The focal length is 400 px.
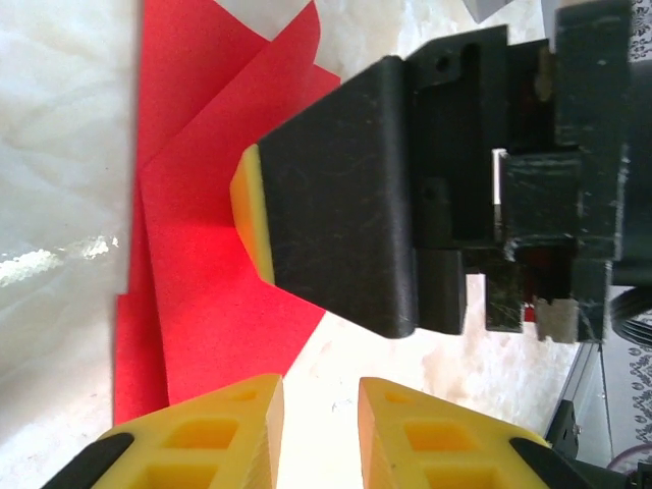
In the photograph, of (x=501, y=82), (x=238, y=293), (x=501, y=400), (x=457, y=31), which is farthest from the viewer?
(x=501, y=400)

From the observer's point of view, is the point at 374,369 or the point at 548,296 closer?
the point at 548,296

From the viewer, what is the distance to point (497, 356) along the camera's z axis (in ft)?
1.051

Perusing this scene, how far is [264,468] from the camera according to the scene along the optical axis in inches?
2.68

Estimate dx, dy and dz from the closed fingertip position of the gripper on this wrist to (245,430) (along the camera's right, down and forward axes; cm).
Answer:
(-1.3, -0.4, -2.8)

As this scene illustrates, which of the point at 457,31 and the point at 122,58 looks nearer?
the point at 122,58

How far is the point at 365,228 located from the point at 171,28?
101mm

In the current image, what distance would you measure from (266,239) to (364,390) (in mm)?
38

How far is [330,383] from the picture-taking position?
7.03 inches

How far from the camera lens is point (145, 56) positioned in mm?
121

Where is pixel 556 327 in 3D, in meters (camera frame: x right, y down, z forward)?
(0.044, 0.015, 0.073)

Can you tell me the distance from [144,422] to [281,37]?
14.7 cm

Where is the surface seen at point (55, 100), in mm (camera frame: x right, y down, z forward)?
(-70, -39, 105)

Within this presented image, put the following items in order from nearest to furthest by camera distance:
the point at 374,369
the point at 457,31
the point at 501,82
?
the point at 501,82 → the point at 374,369 → the point at 457,31

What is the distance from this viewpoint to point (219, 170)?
14.0 centimetres

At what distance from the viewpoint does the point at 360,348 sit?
0.194 m

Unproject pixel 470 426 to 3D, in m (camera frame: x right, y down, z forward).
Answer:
(0.026, 0.030, 0.068)

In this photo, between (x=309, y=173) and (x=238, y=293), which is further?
(x=238, y=293)

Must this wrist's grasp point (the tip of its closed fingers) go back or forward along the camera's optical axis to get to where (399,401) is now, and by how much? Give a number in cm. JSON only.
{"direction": "back", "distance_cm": 1.7}

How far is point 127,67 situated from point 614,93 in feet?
0.396

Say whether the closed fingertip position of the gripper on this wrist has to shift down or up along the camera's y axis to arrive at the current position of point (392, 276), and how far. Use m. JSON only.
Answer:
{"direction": "up", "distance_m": 0.029}

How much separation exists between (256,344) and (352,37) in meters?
0.152

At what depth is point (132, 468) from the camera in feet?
0.180

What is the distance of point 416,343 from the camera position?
231mm

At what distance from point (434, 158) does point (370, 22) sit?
165mm

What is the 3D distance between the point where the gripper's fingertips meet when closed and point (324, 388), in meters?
0.087

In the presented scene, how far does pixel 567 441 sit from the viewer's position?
0.439m
